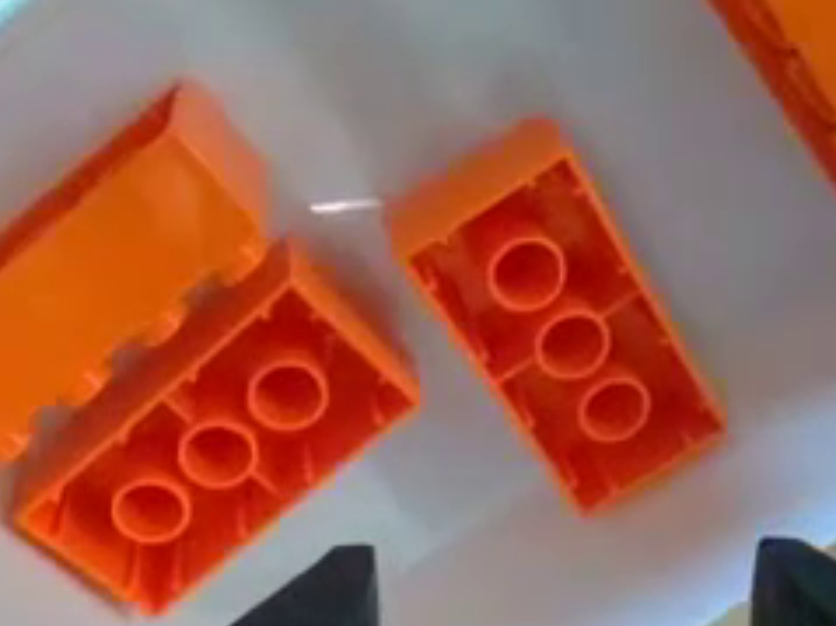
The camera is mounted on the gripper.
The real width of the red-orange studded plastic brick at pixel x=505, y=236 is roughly 3.2 cm.
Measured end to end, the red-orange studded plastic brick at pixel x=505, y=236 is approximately 6.6 cm.
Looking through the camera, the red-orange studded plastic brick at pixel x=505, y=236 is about 18.3 cm away.
